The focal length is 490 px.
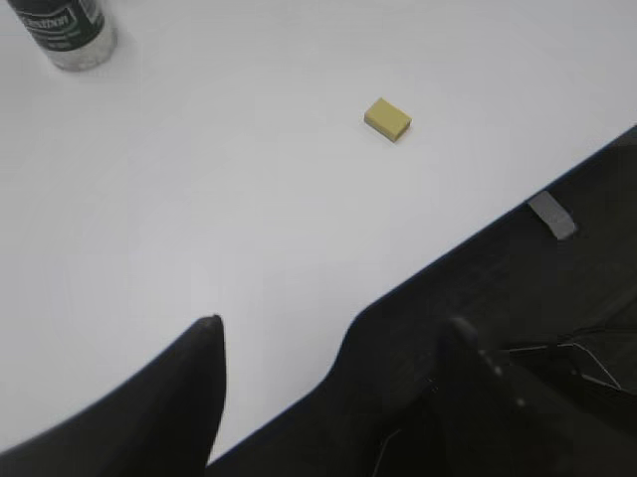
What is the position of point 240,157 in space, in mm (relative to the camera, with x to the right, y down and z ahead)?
(-61, -49, 383)

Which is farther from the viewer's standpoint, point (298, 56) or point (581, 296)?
point (581, 296)

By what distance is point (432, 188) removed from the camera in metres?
0.372

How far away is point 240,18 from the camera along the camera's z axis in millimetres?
443

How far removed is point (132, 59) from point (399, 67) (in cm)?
22.9

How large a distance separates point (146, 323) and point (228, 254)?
7.0 centimetres

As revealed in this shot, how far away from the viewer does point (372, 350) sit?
104.7cm

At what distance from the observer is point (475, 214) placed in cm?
36.3

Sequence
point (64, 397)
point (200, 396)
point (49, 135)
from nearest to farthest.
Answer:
point (200, 396) → point (64, 397) → point (49, 135)

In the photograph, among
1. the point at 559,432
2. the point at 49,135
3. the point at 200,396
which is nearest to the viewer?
the point at 559,432

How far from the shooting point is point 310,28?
1.437 ft

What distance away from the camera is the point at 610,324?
106.4cm

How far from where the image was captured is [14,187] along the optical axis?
372 millimetres

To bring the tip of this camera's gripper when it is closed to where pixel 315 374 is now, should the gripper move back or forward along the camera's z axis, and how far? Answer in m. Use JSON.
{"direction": "forward", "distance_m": 0.196}

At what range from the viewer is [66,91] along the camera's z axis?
0.409 m

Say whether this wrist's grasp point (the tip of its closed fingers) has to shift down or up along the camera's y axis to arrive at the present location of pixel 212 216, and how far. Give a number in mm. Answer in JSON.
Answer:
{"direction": "up", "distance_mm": 35}

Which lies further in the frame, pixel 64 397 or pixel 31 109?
pixel 31 109

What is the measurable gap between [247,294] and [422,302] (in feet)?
2.670

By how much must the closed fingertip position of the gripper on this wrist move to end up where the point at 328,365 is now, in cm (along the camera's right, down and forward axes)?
(0.4, 6.2, 19.8)

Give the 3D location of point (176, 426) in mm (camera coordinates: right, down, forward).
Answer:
(-25, 36, 87)

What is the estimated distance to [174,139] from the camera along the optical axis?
1.279 ft

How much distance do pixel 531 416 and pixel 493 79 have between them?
387 mm

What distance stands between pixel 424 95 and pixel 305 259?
6.86 inches

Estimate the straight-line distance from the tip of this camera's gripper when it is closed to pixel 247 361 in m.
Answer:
0.213

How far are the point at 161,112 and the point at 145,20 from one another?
0.340 ft

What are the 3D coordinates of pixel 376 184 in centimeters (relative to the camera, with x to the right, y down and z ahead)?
(4.4, -2.8, 37.3)

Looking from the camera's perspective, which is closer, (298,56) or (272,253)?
(272,253)
